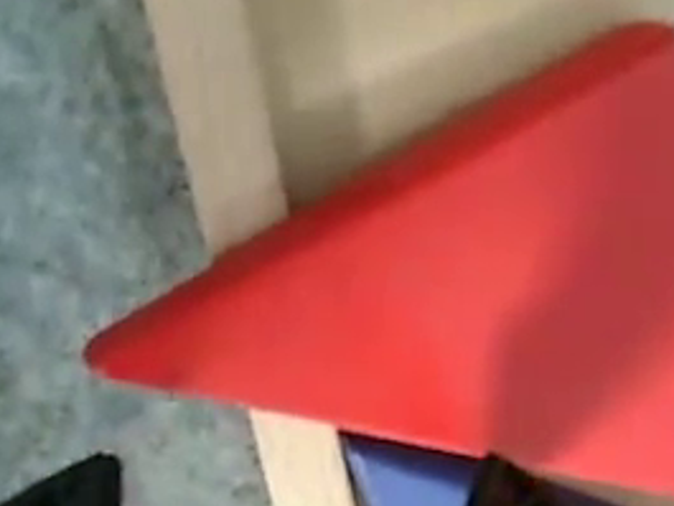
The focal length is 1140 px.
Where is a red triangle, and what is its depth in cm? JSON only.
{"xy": [543, 288], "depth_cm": 11.9}
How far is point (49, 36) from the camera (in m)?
0.124
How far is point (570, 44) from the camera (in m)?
0.122
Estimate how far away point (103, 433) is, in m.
0.145
